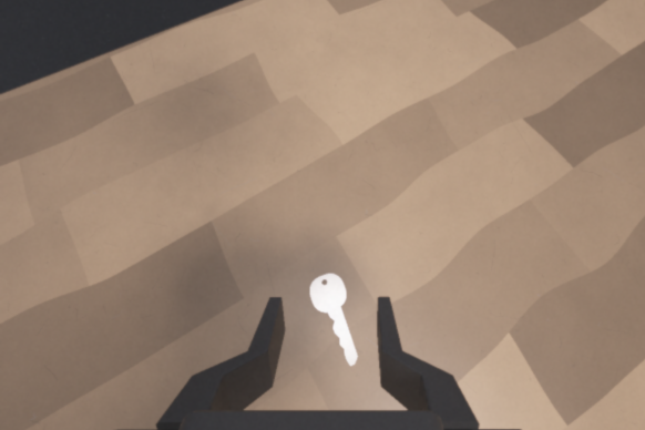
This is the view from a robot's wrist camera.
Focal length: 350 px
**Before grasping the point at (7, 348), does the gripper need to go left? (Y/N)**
Y

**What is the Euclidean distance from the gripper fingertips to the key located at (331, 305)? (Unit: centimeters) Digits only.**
8.2

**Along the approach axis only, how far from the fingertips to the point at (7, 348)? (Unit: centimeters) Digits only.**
3.9

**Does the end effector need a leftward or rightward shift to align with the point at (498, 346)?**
right

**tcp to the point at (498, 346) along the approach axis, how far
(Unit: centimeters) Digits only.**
4.9

